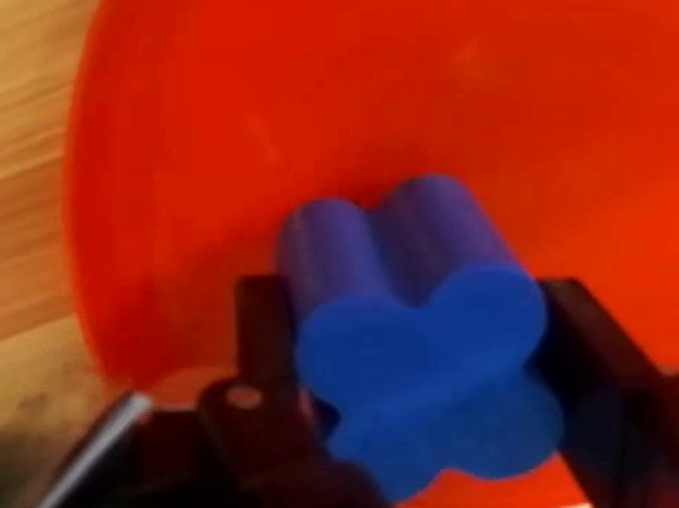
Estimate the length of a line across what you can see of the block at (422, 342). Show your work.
Real size: about 4.8 cm
Edge pixels: (389, 193), (451, 471)
Size in pixels = sqrt((451 - 389)^2 + (471 - 193)^2) = 285 px
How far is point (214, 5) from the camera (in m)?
0.172
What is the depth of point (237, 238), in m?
0.187
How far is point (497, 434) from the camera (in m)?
0.157
